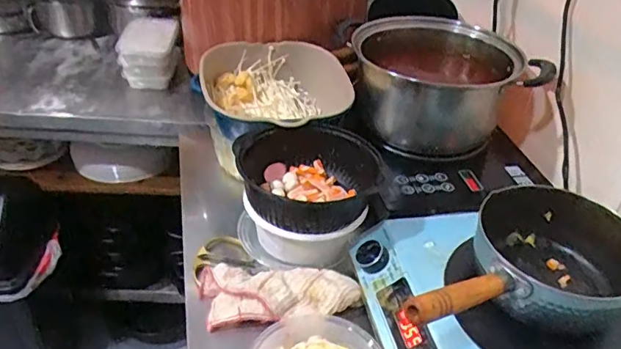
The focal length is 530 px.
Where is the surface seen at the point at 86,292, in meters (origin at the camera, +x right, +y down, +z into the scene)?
(-0.623, 0.327, 1.474)

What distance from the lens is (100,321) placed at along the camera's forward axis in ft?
5.097

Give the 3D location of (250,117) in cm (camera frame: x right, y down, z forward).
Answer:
(-9.1, -8.7, 80.7)

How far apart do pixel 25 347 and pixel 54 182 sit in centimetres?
62.9

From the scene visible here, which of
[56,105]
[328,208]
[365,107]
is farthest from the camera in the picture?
[56,105]

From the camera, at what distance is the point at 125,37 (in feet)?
3.315

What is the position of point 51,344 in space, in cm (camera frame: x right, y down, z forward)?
(-77.0, 50.6, 157.8)

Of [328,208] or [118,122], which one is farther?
[118,122]

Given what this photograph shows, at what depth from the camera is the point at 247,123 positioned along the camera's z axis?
0.802m

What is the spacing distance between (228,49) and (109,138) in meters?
0.359

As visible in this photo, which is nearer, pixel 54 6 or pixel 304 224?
pixel 304 224

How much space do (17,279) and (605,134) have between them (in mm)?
1178

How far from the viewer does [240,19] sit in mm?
950

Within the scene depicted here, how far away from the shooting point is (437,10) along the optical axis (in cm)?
105.7

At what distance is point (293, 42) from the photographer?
990 mm

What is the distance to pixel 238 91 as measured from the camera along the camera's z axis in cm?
88.7

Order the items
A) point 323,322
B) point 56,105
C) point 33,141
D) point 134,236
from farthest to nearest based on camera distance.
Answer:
point 134,236
point 33,141
point 56,105
point 323,322

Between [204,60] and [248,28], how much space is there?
0.398ft

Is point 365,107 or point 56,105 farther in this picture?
point 56,105

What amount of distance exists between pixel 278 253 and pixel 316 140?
18.2cm

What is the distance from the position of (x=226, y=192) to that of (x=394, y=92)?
331 mm

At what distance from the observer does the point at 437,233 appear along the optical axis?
2.336ft

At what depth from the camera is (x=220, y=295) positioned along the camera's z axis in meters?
0.676
